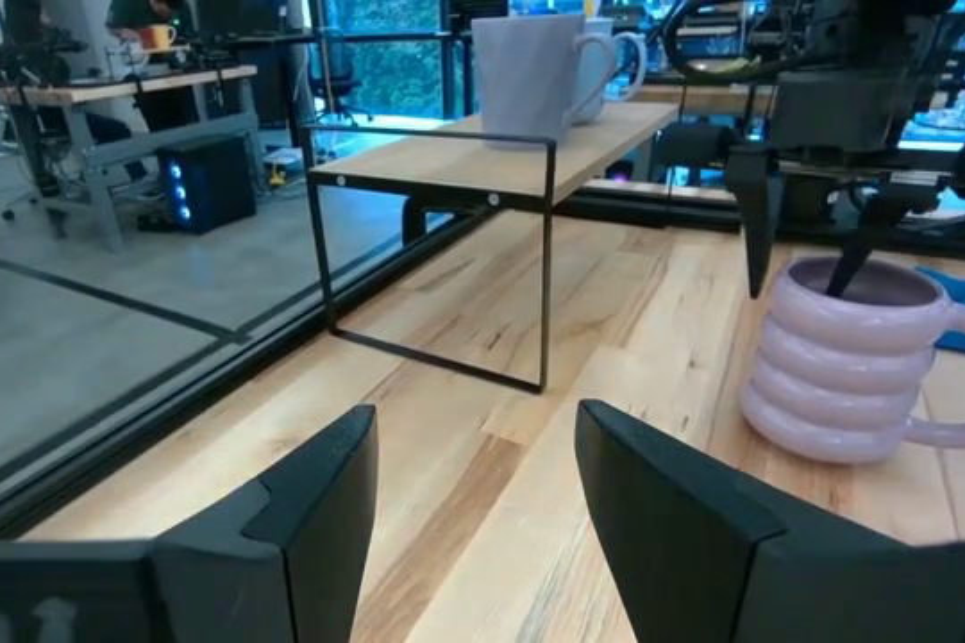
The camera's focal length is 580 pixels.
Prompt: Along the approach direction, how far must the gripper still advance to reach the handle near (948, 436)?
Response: 192 millimetres

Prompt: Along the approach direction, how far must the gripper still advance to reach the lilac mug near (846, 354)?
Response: 190 millimetres

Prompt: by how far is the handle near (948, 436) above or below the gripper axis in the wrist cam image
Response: down by 115 millimetres

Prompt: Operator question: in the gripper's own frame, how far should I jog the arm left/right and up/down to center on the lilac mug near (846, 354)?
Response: right by 218 millimetres / down by 63 millimetres

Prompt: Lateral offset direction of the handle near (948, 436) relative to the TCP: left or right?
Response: right

